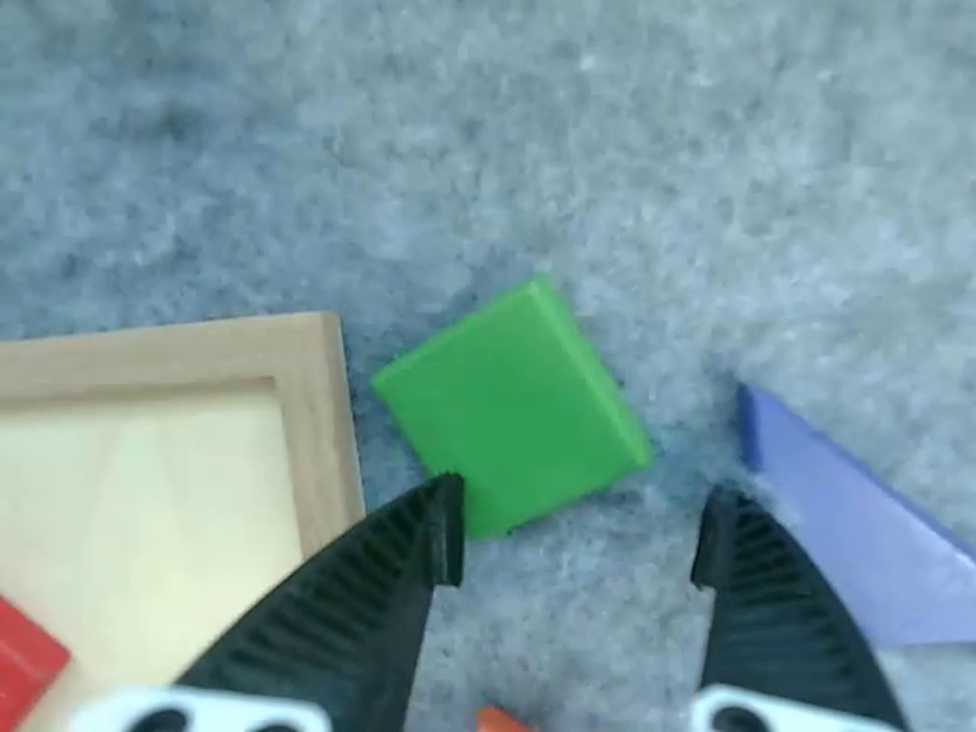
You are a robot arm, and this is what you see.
Give your best guess for how wide the green square at pixel (511, 400) is. [millimeters] No need to be exact. Spell it out.
thirty-six millimetres
What is the distance between the camera and the green square at pixel (511, 400)? [millimeters] No need to be exact. Spell it out.
one hundred fourteen millimetres
